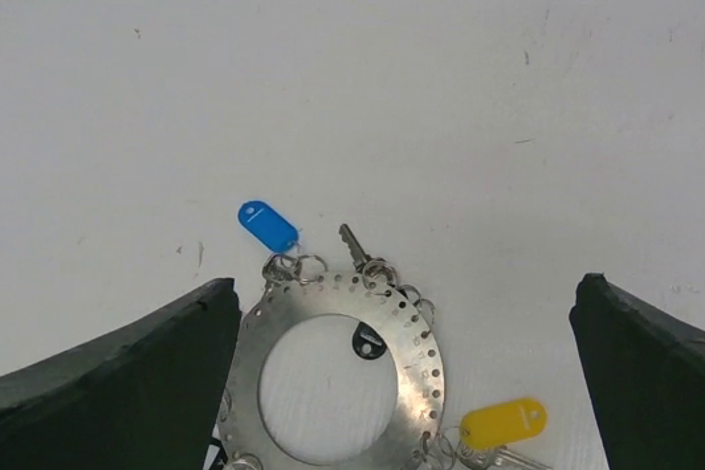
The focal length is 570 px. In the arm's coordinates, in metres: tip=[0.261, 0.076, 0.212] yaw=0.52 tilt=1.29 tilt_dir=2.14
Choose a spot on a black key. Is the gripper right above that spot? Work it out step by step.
Black key: at (369, 342)
Going straight down, the gripper lands at: (464, 384)
Error right in the image ≈ -0.057 m
Error up in the image ≈ 0.027 m
Image right, in the arm's axes = (cos(yaw), sin(yaw)) = (cos(0.52), sin(0.52)) = (0.868, 0.497)
Image up, in the arm's axes = (-sin(yaw), cos(yaw)) = (-0.497, 0.868)
Move = error right * image right + error up * image up = -0.057 * (0.868, 0.497) + 0.027 * (-0.497, 0.868) = (-0.063, -0.005) m
New position = tip + move = (0.261, 0.076) + (-0.063, -0.005) = (0.198, 0.071) m
Distance to move = sqrt((-0.063)^2 + (-0.005)^2) = 0.063 m
Lined up (within 0.02 m)? 0.063 >= 0.02, so no
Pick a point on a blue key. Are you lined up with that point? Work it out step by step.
Blue key: at (268, 225)
Going straight down, the gripper lands at: (464, 384)
Error right in the image ≈ -0.126 m
Error up in the image ≈ 0.106 m
Image right, in the arm's axes = (cos(yaw), sin(yaw)) = (cos(0.52), sin(0.52)) = (0.868, 0.497)
Image up, in the arm's axes = (-sin(yaw), cos(yaw)) = (-0.497, 0.868)
Move = error right * image right + error up * image up = -0.126 * (0.868, 0.497) + 0.106 * (-0.497, 0.868) = (-0.162, 0.029) m
New position = tip + move = (0.261, 0.076) + (-0.162, 0.029) = (0.099, 0.105) m
Distance to move = sqrt((-0.162)^2 + 0.029^2) = 0.165 m
Lined up (within 0.02 m)? 0.165 >= 0.02, so no
